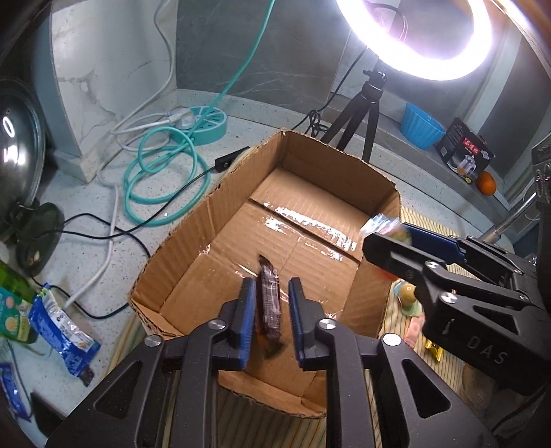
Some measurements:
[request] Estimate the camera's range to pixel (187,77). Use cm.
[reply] The distance from the camera to pixel (187,77) is 37.5 cm.
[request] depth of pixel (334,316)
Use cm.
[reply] Pixel (334,316) has a depth from the camera of 19.1 cm.
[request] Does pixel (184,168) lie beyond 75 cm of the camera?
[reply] No
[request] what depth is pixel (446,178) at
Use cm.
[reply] The camera is separated from pixel (446,178) by 36.9 cm.
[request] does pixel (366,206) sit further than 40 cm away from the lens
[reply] No
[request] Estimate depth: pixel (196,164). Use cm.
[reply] Judging by eye, pixel (196,164) is 29.6 cm from the camera.
